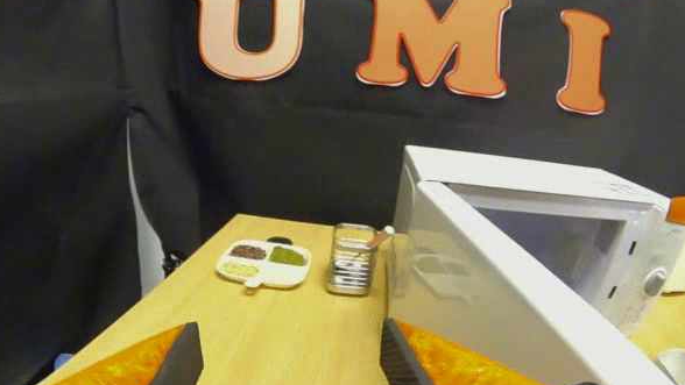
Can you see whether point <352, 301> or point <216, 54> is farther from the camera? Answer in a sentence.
Seen from the camera, of point <352, 301> and point <216, 54> the further one is point <216, 54>.
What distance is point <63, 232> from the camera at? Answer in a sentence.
In camera coordinates, point <63, 232> has a depth of 0.714 metres.
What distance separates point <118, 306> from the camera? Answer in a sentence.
The estimated depth of point <118, 306> from the camera is 0.941 metres.
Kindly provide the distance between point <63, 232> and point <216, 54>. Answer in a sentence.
Going straight from point <63, 232> to point <216, 54> covers 0.643 metres.
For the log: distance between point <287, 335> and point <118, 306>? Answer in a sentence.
Going straight from point <287, 335> to point <118, 306> covers 0.772 metres.
